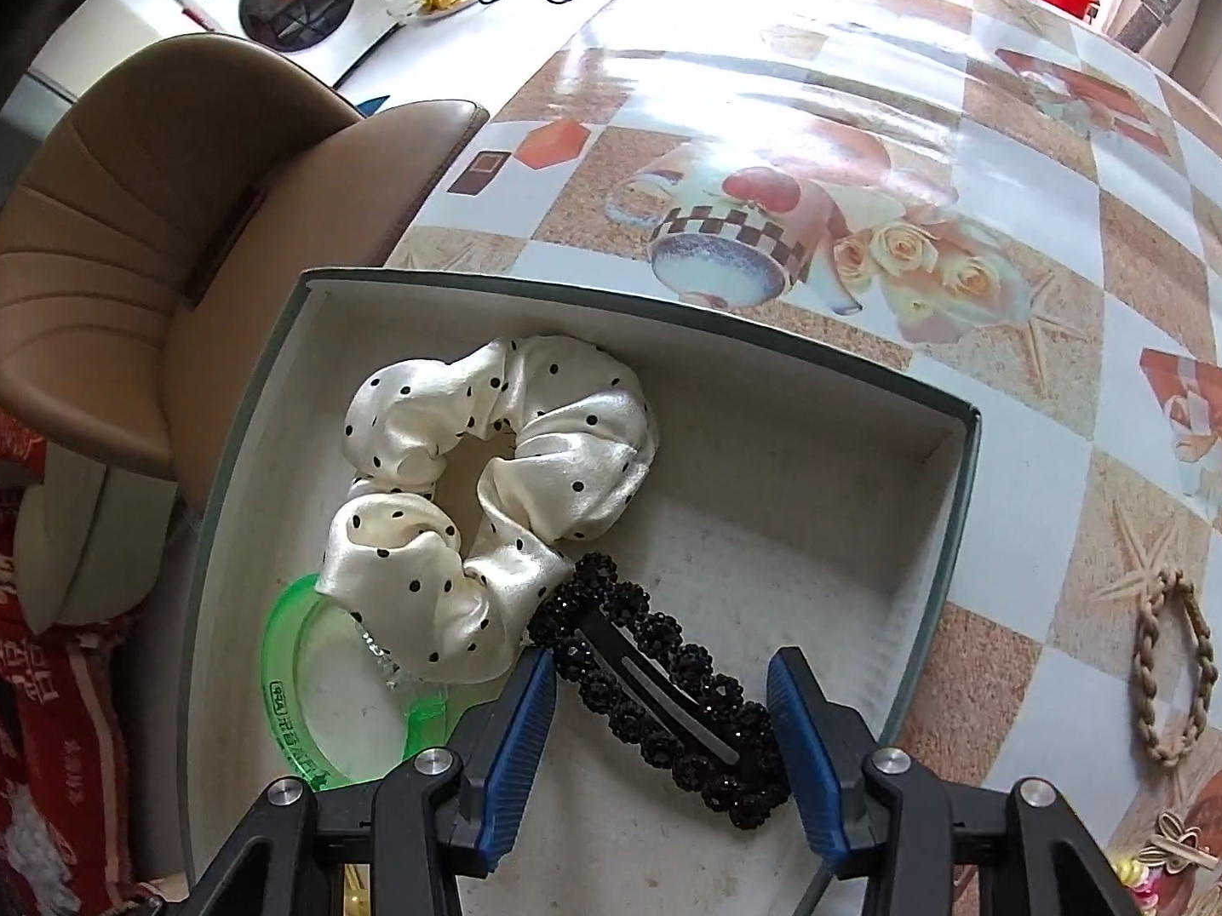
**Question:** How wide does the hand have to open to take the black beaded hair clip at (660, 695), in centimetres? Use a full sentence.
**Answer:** The real width of the black beaded hair clip at (660, 695) is roughly 2.9 cm.

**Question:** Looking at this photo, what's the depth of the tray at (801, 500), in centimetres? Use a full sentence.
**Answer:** The distance from the camera to the tray at (801, 500) is 12.9 cm.

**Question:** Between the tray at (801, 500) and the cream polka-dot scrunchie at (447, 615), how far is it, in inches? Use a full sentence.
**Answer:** The distance separating the cream polka-dot scrunchie at (447, 615) and the tray at (801, 500) is roughly 3.5 in.

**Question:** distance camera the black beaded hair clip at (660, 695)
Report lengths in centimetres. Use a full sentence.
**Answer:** The black beaded hair clip at (660, 695) lies at roughly 11.6 cm from the camera.

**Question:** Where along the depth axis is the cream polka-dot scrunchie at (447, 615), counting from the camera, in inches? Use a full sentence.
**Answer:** Seen from the camera, the cream polka-dot scrunchie at (447, 615) lies at a depth of 4.3 in.

